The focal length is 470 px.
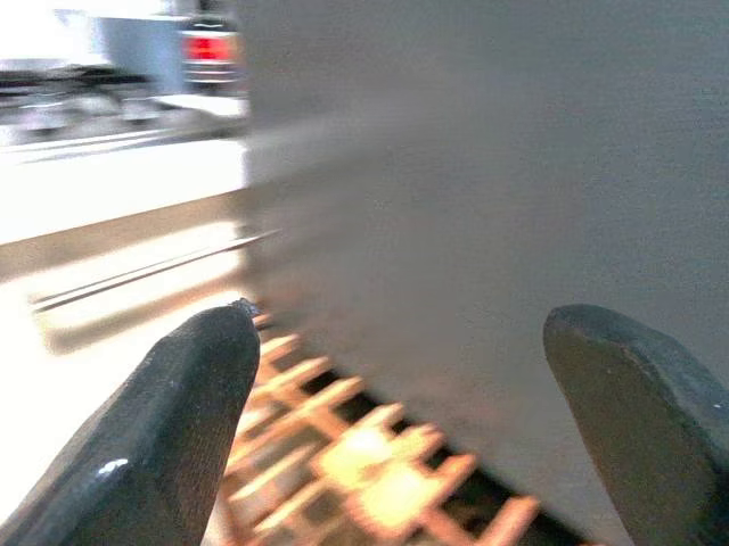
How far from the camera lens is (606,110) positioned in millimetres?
193

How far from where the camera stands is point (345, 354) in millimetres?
406

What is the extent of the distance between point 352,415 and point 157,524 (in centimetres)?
32.6

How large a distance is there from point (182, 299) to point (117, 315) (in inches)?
2.35

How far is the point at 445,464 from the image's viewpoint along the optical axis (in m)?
0.335

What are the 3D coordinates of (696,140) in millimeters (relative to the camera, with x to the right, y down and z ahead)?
(125, -52, 176)

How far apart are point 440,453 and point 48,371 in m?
0.324

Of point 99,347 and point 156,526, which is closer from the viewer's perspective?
point 156,526

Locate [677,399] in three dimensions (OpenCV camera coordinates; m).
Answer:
(0.042, 0.017, 0.063)

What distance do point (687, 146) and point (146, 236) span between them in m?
0.383

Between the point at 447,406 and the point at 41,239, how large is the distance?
0.322 meters

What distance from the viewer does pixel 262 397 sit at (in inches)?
15.84

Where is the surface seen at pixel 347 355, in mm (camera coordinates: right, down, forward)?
(-18, 70, 403)

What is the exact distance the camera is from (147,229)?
0.395m

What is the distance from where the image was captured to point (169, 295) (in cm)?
43.4

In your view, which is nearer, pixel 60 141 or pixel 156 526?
pixel 156 526

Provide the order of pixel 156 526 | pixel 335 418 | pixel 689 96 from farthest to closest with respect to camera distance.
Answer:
pixel 335 418 → pixel 689 96 → pixel 156 526

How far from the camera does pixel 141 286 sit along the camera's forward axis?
0.410 meters

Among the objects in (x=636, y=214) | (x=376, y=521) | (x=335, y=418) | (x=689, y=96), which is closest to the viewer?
(x=689, y=96)

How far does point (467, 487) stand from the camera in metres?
0.328

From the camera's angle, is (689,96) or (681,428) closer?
(681,428)

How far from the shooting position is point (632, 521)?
7.5cm
